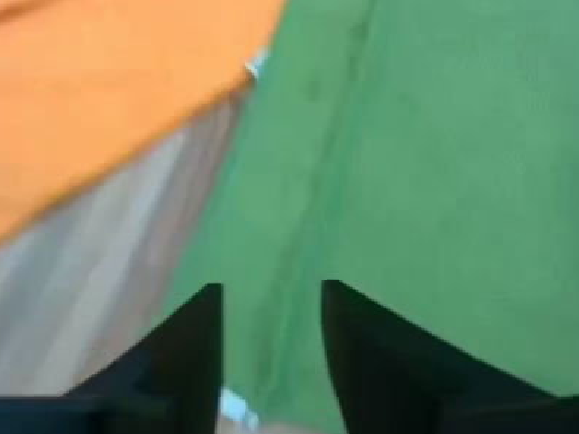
From the hand camera's perspective, the green towel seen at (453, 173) is offset from the gripper centerline by 0.3 inches up.
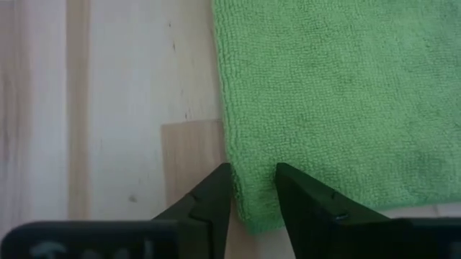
From the hand camera's perspective, the green towel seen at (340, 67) is offset from the gripper centerline by 1.7 inches up.
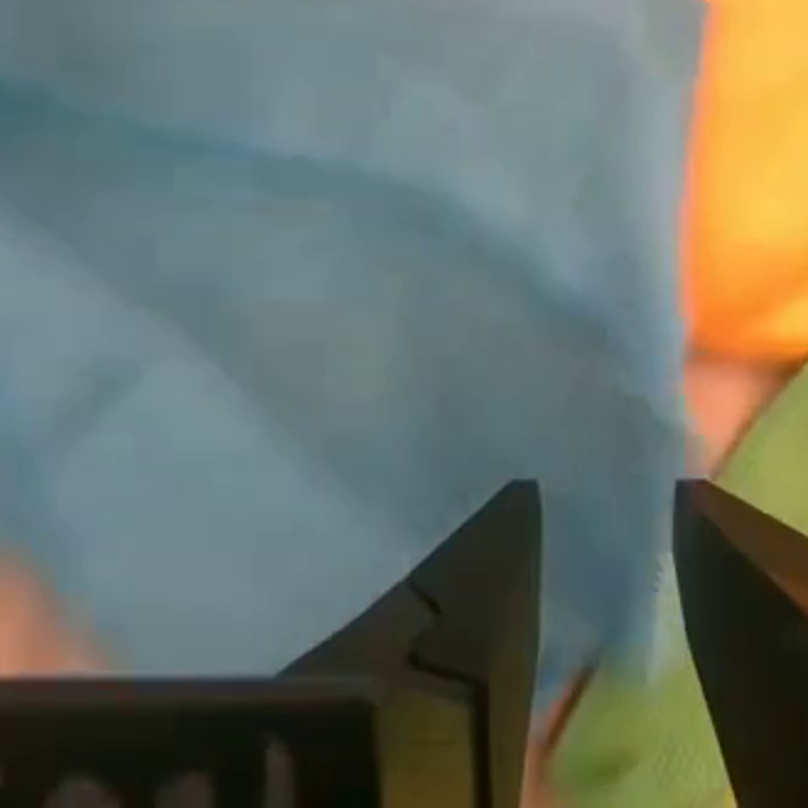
From the hand camera's perspective, the blue towel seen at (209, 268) is offset from the gripper centerline by 0.5 inches up.
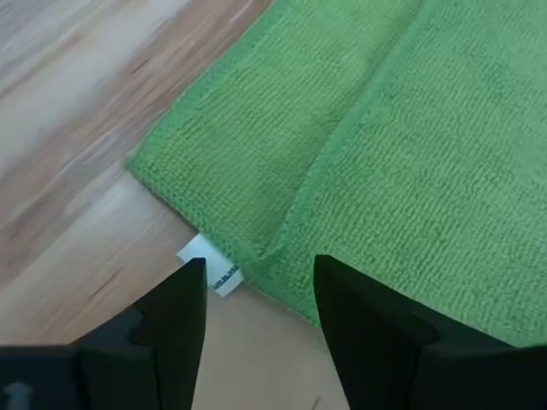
From the hand camera's perspective, the green towel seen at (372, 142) is offset from the gripper centerline by 1.3 inches up.
